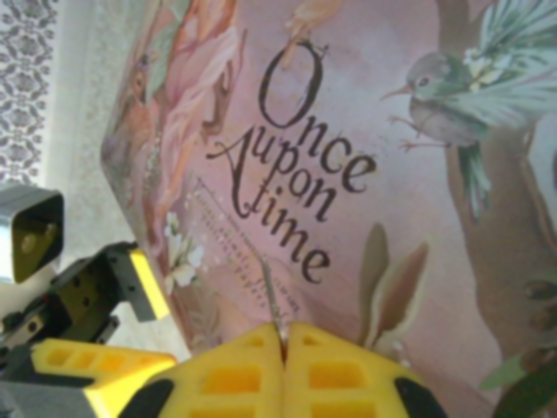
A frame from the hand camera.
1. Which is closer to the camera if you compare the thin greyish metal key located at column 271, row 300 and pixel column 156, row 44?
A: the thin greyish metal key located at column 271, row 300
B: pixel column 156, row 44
A
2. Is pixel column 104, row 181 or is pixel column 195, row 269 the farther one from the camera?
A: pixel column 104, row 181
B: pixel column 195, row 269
A
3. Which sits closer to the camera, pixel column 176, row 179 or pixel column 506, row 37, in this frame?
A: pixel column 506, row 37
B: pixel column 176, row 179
A
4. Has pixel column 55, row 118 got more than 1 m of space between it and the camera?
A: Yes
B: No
B
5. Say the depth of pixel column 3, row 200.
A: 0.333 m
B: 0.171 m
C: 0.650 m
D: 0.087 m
B
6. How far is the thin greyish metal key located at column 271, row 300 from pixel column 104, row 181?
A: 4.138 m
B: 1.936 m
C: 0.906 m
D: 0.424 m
D
